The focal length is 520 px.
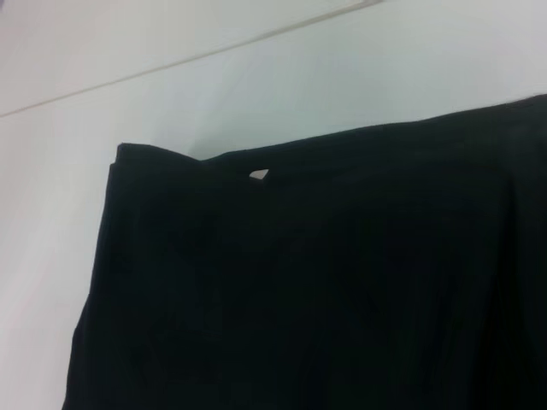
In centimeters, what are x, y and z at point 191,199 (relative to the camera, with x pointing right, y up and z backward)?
(-4.7, 0.4, -28.2)

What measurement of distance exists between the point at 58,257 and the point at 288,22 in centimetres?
25.1

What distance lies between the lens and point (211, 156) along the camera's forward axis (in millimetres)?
350

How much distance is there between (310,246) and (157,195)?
90mm

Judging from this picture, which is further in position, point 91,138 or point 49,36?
point 49,36

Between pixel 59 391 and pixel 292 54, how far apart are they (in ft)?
0.897

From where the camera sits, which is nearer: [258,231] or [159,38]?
[258,231]

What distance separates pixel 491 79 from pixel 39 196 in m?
0.383

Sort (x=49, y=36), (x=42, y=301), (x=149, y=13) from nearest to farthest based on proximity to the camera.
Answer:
(x=42, y=301)
(x=149, y=13)
(x=49, y=36)

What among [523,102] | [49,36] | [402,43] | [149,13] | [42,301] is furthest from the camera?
[49,36]

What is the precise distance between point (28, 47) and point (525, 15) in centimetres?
54.9

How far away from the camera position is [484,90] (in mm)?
253

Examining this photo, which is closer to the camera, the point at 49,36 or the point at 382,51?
the point at 382,51

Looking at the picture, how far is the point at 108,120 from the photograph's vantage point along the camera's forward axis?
0.443m

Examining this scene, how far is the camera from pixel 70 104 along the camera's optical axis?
1.624ft

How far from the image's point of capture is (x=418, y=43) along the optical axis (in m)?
0.286

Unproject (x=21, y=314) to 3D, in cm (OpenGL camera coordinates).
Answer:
(-20.2, -8.5, -41.1)

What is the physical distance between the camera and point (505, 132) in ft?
0.779

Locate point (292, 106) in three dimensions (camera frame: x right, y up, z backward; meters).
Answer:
(0.009, 0.063, -0.324)

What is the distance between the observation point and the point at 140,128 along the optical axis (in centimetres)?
41.1

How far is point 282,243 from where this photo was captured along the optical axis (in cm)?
25.8

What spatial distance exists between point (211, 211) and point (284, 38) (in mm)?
142

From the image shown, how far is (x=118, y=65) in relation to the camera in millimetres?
469
